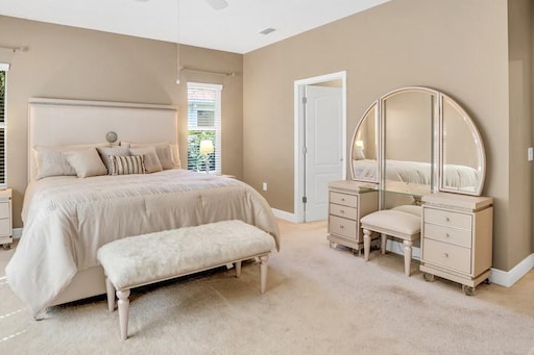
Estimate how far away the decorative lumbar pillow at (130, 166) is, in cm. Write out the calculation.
Edge pixels: (112, 165), (144, 165)
True size: about 38.7 cm
Apparent size = 144 - 112 = 32 px
Focal length: about 330 px
Distance from the camera = focal length * true size / apparent size = 330 * 38.7 / 32 = 399.1 cm
